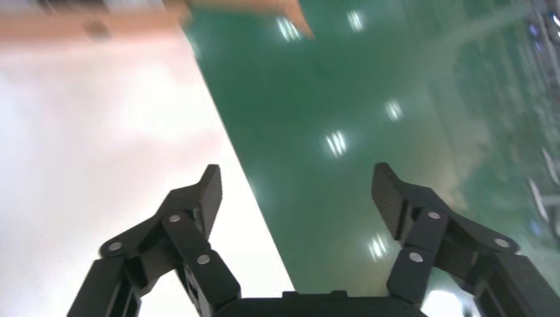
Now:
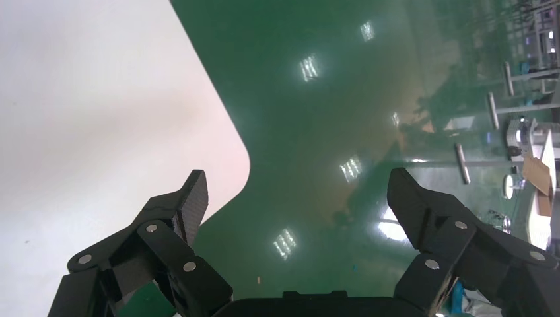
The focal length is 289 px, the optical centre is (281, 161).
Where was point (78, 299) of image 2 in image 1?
on the gripper
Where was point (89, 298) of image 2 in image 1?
on the gripper
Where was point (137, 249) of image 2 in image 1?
on the gripper
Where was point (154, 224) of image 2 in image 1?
on the gripper
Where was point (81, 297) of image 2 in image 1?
on the gripper
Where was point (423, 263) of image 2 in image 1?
on the gripper
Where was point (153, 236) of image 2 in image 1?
on the gripper
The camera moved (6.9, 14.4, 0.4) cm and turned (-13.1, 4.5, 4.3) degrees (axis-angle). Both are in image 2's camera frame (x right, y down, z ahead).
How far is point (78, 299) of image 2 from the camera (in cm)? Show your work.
In image 1: it moves with the camera, so can't triangulate
Estimated depth: about 7.2 cm
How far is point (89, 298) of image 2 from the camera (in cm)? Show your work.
In image 1: it moves with the camera, so can't triangulate
Estimated depth: about 7.2 cm
